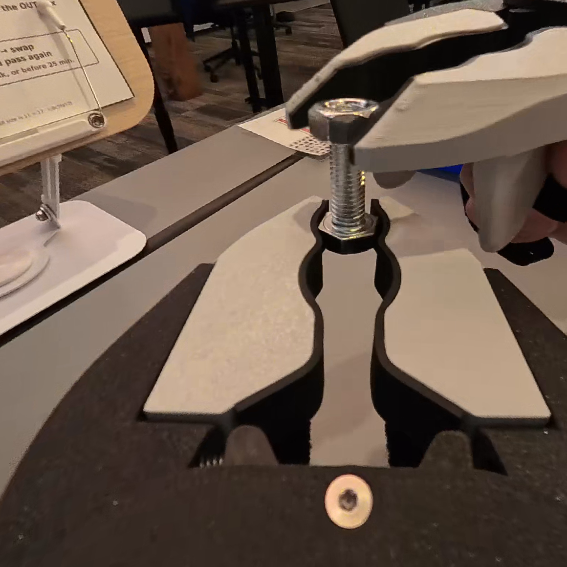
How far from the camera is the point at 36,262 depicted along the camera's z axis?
424 mm

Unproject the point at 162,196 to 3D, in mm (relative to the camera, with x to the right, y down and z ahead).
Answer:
(-144, -114, 510)

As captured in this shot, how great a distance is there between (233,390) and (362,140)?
2.17 inches

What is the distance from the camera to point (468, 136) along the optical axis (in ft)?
0.249

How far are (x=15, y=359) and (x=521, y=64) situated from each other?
38.4 cm

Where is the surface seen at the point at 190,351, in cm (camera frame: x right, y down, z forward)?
(-1.6, 1.1, 8.0)

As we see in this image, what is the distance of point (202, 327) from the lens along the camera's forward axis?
84 millimetres

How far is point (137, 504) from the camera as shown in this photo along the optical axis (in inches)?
2.25

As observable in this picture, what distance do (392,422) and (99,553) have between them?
0.048 m

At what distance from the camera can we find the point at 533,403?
0.063 metres

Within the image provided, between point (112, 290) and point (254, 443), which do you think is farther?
point (112, 290)

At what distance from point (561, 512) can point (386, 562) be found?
0.074 feet

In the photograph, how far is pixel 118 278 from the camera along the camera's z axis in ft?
1.328

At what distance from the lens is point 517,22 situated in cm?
11.6

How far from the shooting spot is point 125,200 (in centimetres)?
51.1

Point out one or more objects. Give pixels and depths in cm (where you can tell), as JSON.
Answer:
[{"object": "nut", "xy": [350, 228], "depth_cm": 10.7}, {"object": "bolt", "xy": [344, 161]}]
